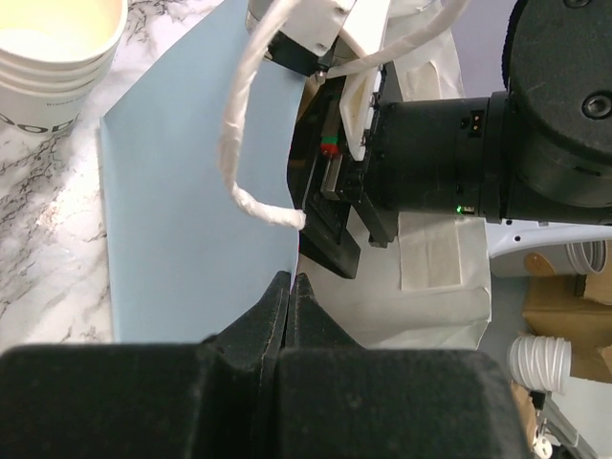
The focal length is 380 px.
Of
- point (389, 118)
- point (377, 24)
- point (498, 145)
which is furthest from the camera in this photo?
point (389, 118)

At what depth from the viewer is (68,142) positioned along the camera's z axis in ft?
1.059

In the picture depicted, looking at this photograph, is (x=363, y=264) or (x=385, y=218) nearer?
(x=385, y=218)

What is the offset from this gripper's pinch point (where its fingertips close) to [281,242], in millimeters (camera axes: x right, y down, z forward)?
(-5, -15, 8)

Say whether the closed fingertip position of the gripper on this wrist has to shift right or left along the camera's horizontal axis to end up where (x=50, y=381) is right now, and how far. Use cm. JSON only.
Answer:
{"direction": "left", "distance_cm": 1.6}

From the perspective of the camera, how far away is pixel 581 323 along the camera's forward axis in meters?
0.626

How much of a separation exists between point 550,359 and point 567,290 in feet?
0.420

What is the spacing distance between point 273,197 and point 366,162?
0.044 metres

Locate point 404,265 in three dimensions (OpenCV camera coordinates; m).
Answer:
(0.059, 0.019, 0.231)

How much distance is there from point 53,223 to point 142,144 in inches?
4.51

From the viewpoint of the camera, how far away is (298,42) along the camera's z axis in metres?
0.123

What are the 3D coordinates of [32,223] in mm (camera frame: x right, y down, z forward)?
(-224, -9, 300)

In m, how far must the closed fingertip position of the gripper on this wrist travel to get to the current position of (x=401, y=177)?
0.070

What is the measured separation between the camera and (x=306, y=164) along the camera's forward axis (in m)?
0.159

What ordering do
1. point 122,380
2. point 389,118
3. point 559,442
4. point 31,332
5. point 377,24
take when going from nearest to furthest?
1. point 122,380
2. point 377,24
3. point 389,118
4. point 31,332
5. point 559,442

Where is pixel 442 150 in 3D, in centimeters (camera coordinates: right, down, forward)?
(5.8, -3.6, 16.2)

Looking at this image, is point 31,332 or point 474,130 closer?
point 474,130

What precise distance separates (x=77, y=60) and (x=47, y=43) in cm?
11.6

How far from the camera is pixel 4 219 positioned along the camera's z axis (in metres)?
0.290

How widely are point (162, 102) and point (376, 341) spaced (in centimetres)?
21.2

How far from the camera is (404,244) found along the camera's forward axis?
0.760 ft

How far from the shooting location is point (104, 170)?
325 millimetres

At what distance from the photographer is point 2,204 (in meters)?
0.291

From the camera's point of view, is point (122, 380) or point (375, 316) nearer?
point (122, 380)

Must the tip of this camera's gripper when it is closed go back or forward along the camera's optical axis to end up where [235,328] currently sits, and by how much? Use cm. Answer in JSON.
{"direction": "back", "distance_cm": 5.9}

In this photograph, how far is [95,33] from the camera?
0.235 meters

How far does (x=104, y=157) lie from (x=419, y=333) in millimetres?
292
